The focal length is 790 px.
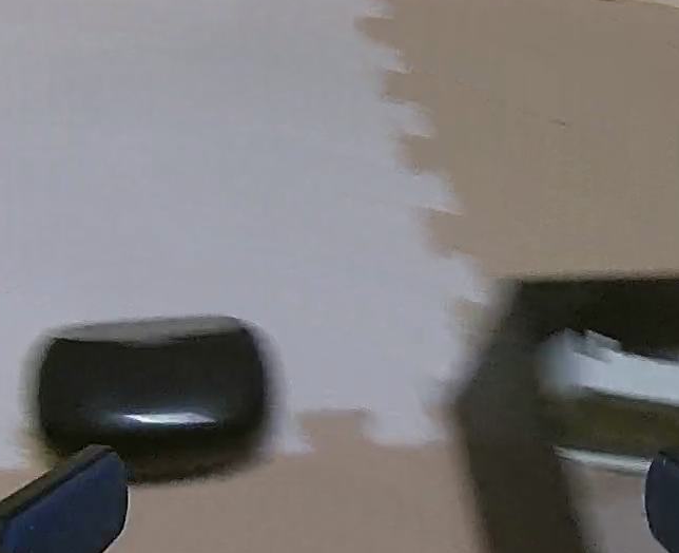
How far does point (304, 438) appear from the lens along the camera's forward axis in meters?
0.263

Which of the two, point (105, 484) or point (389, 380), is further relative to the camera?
point (389, 380)

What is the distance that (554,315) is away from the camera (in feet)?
0.796

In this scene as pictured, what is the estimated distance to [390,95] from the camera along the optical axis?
0.382 metres

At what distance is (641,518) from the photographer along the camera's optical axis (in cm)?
25.5

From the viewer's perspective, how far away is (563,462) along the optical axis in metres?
0.190

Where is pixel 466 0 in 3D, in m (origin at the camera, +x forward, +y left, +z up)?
(0.450, -0.075, 0.166)

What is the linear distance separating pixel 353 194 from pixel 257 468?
13.3 centimetres

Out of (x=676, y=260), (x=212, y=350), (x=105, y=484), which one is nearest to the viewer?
(x=105, y=484)

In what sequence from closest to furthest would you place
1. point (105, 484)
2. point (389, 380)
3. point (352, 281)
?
1. point (105, 484)
2. point (389, 380)
3. point (352, 281)

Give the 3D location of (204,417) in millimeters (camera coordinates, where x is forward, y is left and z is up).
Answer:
(231, 41, -42)

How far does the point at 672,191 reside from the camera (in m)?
0.372

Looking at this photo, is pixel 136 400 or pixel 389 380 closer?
pixel 136 400

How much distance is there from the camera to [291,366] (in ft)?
0.917

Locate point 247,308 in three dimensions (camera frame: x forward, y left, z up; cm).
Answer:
(29.2, 3.4, -1.2)

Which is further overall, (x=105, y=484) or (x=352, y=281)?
(x=352, y=281)

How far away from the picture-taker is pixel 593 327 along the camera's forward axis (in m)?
0.254

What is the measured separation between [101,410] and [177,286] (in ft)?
0.251

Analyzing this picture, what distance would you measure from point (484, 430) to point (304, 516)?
64 millimetres

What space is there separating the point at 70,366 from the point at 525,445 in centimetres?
13.9

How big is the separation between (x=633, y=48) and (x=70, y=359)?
15.04 inches

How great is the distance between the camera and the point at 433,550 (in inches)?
9.61

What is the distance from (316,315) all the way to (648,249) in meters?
0.160
